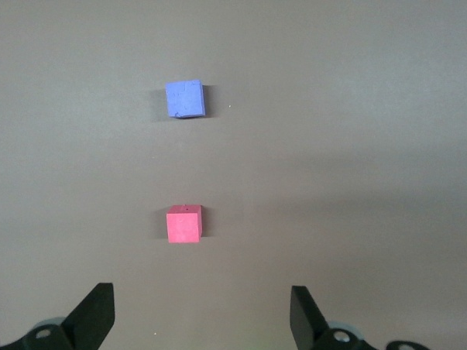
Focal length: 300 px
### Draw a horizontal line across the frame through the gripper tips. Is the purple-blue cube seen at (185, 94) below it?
no

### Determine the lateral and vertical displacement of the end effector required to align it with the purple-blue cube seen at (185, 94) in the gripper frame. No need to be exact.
left: 54 millimetres and up: 195 millimetres

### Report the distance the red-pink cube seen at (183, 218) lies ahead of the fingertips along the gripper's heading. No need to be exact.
~409 millimetres

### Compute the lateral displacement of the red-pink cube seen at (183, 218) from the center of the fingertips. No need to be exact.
left: 62 millimetres

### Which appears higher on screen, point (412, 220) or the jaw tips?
point (412, 220)

